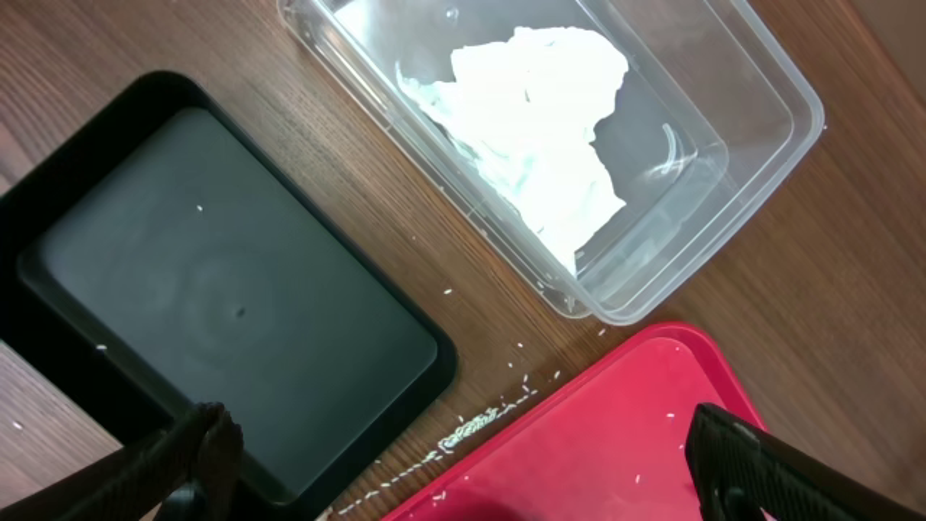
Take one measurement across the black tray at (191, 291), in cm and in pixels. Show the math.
Actual span ~ 28.0 cm
Edge pixels: (47, 159), (358, 472)
Span in pixels = sqrt((358 - 47)**2 + (472 - 159)**2) = 441 px
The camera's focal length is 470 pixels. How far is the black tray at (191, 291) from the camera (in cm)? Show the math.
Depth = focal length * actual span / span in pixels = 470 * 28.0 / 441 = 29.8 cm
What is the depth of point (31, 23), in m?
0.303
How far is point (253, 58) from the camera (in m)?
0.323
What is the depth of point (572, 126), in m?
0.339
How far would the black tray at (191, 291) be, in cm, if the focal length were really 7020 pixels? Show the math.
Depth = focal length * actual span / span in pixels = 7020 * 28.0 / 441 = 445.7 cm
